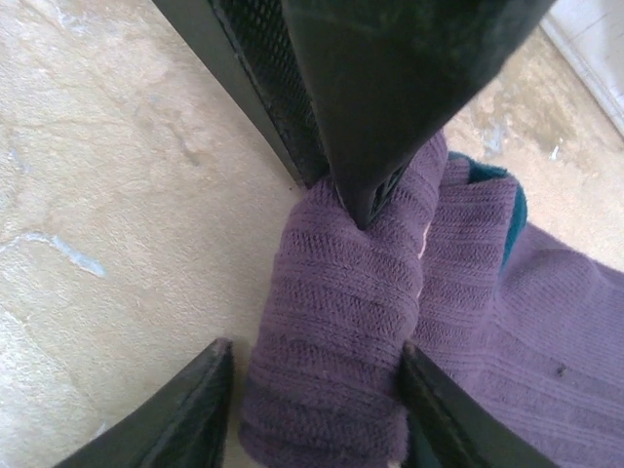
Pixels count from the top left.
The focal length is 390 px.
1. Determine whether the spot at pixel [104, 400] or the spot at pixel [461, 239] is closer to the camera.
The spot at pixel [104, 400] is closer.
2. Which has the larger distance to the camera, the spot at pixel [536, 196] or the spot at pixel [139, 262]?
The more distant is the spot at pixel [536, 196].
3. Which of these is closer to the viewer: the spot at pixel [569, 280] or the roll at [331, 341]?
The nearer one is the roll at [331, 341].
